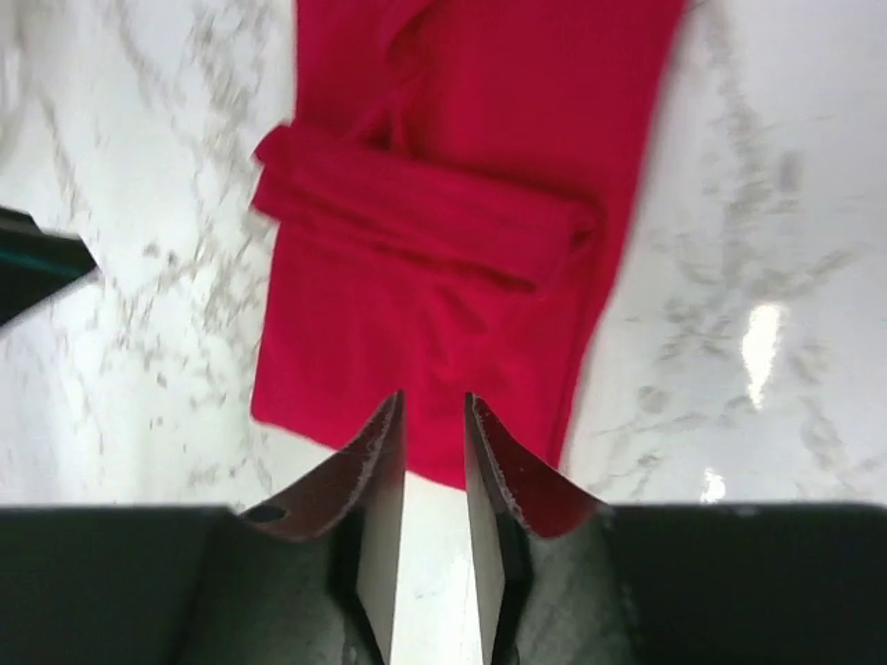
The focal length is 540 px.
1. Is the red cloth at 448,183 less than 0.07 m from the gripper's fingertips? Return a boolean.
False
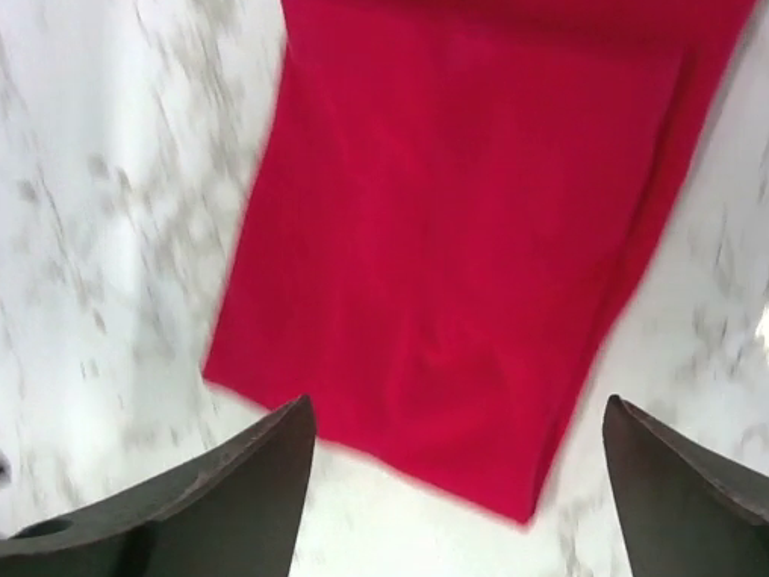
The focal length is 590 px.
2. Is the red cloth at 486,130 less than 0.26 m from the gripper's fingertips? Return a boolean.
True
